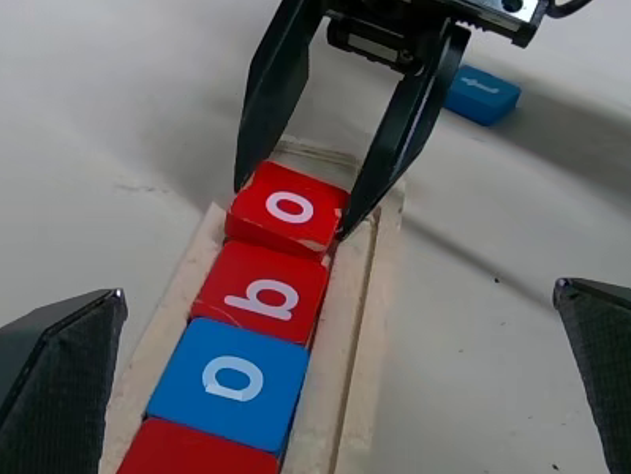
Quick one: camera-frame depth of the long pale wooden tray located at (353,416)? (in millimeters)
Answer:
153
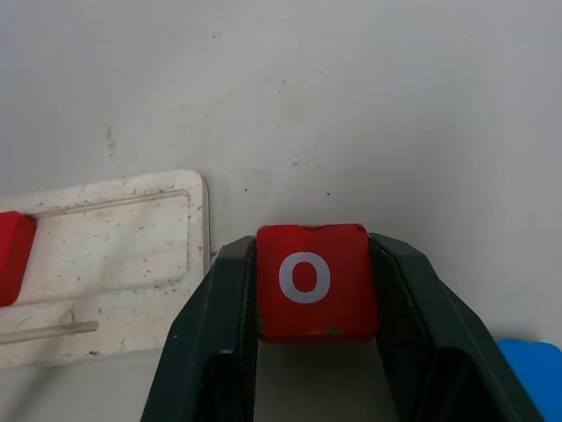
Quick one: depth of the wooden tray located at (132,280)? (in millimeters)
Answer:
106
